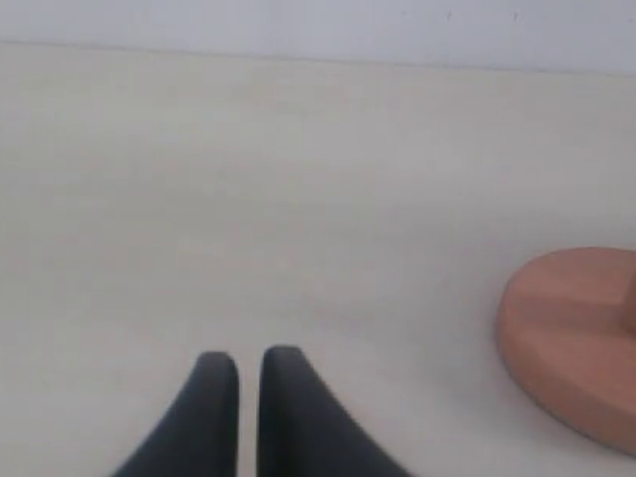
**Question:** What's the depth of the table located at (36, 193) in this frame? Don't guess: give 'can't see it' if it isn't shown.
**Answer:** 49.0 centimeters

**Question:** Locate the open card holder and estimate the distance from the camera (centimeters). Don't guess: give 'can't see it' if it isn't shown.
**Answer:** can't see it

**Question:** Tell me how far into the scene point (391, 79) sits, measured from the camera.
**Answer:** 66.8 centimeters

**Question:** Please compute the straight-line distance between point (167, 331) and point (161, 247).
**Answer:** 7.5 centimeters

